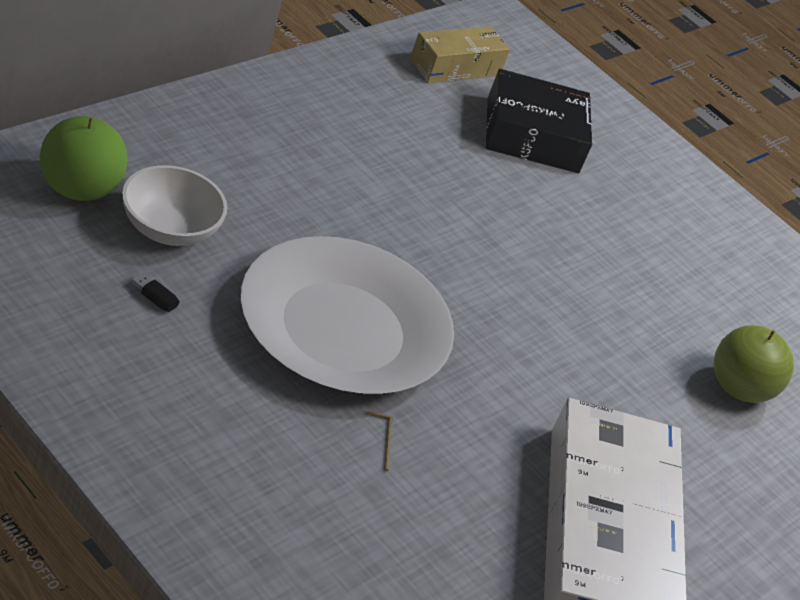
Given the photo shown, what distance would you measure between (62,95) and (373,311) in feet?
2.373

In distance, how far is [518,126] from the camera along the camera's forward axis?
4.890 ft

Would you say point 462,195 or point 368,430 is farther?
point 462,195

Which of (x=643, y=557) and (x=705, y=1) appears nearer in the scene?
(x=643, y=557)

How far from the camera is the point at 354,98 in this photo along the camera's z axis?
1.513 metres

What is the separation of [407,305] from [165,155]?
0.254 m

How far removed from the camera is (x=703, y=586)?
1.191m

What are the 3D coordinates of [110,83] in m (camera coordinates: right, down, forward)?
(-0.346, -0.259, 1.913)

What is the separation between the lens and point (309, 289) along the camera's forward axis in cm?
130.0

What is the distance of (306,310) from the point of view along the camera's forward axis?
1281 mm

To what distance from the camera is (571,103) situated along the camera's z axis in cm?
153.9

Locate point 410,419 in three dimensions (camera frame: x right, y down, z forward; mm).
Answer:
(8, 92, 1232)

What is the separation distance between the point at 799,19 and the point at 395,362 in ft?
7.305

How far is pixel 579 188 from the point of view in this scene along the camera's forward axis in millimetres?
1507

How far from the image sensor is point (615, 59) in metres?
2.941

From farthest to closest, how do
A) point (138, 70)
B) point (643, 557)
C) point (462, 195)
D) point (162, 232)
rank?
1. point (138, 70)
2. point (462, 195)
3. point (162, 232)
4. point (643, 557)

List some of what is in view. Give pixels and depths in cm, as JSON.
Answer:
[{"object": "bowl", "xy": [174, 204], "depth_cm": 132.9}, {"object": "plate", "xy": [347, 314], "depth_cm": 129.1}]

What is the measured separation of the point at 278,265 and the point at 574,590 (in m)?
0.369
